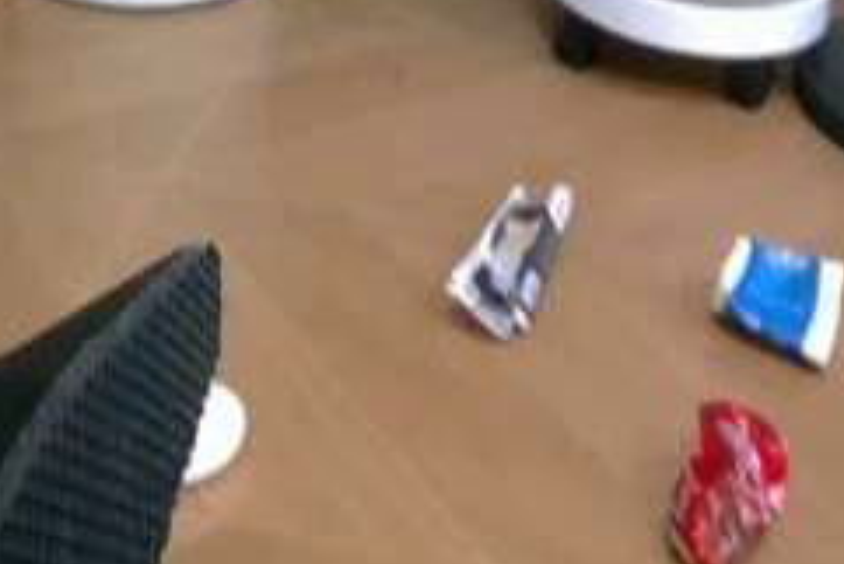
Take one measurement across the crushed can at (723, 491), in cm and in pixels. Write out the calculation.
True size ≈ 8.2 cm
Edge pixels: (680, 478), (784, 511)
Apparent size = √((784 - 680)² + (511 - 478)²) = 109 px
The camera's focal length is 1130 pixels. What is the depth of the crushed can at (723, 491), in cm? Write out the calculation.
Distance = focal length × true size / apparent size = 1130 × 8.2 / 109 = 85.0 cm
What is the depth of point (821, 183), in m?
1.330
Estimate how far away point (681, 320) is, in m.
1.081
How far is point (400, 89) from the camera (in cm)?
137.8
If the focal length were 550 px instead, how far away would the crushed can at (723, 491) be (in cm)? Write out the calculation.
Distance = focal length × true size / apparent size = 550 × 8.2 / 109 = 41.4 cm
